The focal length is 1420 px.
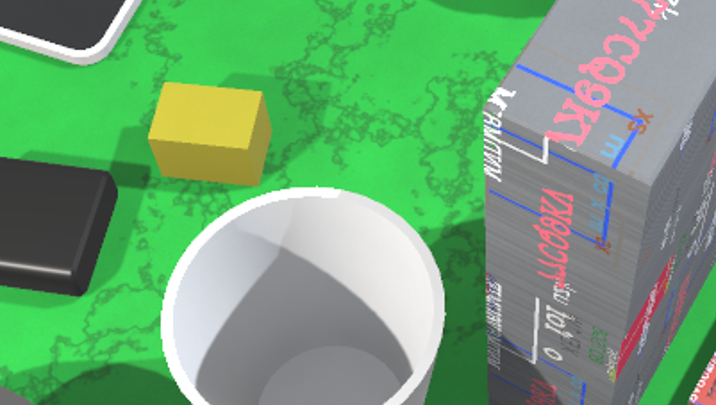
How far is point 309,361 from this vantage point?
1.489ft

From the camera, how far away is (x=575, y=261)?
12.80 inches

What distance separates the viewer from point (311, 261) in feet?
1.38

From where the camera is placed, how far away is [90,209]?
0.47 meters

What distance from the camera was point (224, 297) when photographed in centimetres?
41.0

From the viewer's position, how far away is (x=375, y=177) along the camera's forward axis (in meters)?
0.49

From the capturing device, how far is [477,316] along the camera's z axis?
46.1 cm

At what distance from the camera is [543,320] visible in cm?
36.2
